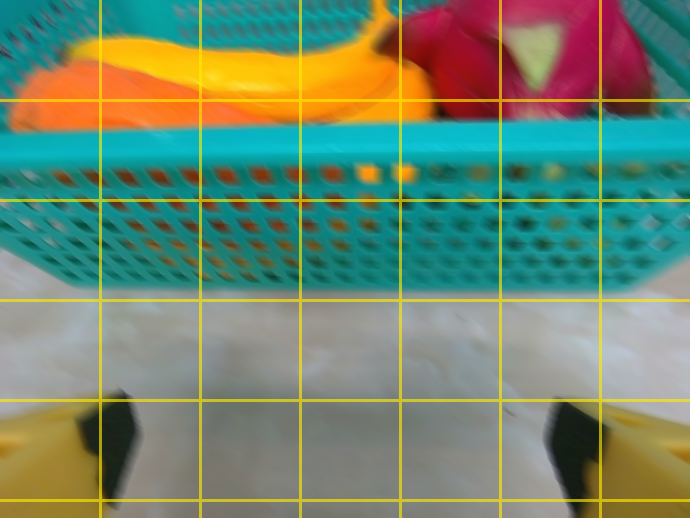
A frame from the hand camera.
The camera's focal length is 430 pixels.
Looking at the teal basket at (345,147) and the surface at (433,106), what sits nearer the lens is the teal basket at (345,147).
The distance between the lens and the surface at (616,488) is 0.073 meters.
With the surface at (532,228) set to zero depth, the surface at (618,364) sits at 0.028 meters.
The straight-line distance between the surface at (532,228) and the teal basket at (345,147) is 0.079 meters.
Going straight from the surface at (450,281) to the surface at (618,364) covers 0.075 meters.
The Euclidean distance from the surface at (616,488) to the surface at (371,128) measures 0.088 meters.
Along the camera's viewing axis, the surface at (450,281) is 0.185 meters out.
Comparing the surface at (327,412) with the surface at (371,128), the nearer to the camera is the surface at (371,128).
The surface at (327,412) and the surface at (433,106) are 0.179 meters apart.
